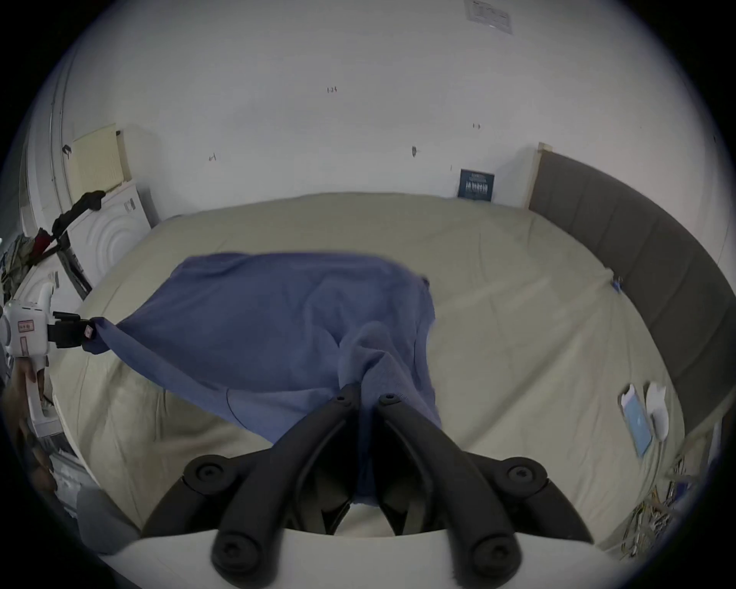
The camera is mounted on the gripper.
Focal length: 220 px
greater camera distance (the surface at <516, 271>, the surface at <531, 367>)	The surface at <516, 271>
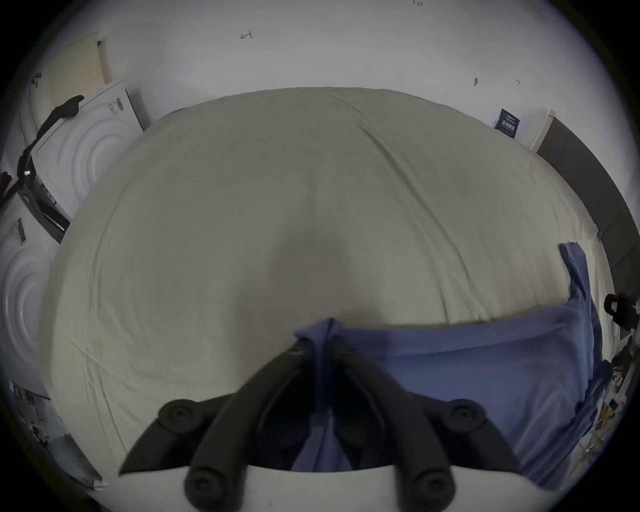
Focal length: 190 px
greater camera distance (the surface at <303, 161>, the surface at <340, 289>)	The surface at <303, 161>
